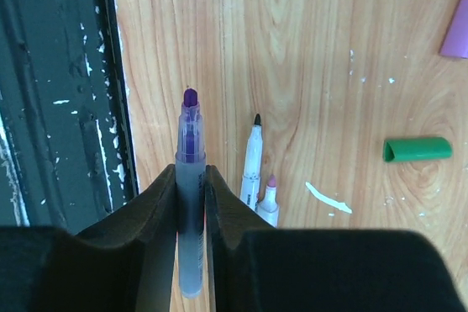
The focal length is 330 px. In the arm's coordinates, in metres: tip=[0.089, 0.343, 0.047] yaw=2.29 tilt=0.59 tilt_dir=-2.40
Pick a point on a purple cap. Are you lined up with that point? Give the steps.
Purple cap: pixel (459, 43)
Spot straight below the gripper: (191, 174)
Gap right in the picture: about 0.126 m
Gap up in the picture: about 0.059 m
Picture right, in the arm's axes = (cos(yaw), sin(yaw)) = (cos(2.29), sin(2.29)) = (-0.659, 0.752)
Picture up, in the arm's axes = (-sin(yaw), cos(yaw)) = (-0.752, -0.659)
Move = gap right * picture right + gap up * picture up = 0.126 * (-0.659, 0.752) + 0.059 * (-0.752, -0.659) = (-0.127, 0.056) m
Target = tip + move = (0.089, 0.343) + (-0.127, 0.056) = (-0.038, 0.399) m
Distance to move = sqrt((-0.127)^2 + 0.056^2) = 0.139 m
Lined up (within 0.02 m)? 0.139 >= 0.02, so no
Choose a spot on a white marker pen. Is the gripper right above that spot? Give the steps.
White marker pen: pixel (269, 208)
Spot straight below the gripper: (191, 174)
Gap right in the picture: about 0.043 m
Gap up in the picture: about -0.034 m
Picture right, in the arm's axes = (cos(yaw), sin(yaw)) = (cos(2.29), sin(2.29)) = (-0.659, 0.752)
Picture up, in the arm's axes = (-sin(yaw), cos(yaw)) = (-0.752, -0.659)
Move = gap right * picture right + gap up * picture up = 0.043 * (-0.659, 0.752) + (-0.034) * (-0.752, -0.659) = (-0.003, 0.055) m
Target = tip + move = (0.089, 0.343) + (-0.003, 0.055) = (0.086, 0.398) m
Distance to move = sqrt((-0.003)^2 + 0.055^2) = 0.055 m
Lined up (within 0.02 m)? 0.055 >= 0.02, so no
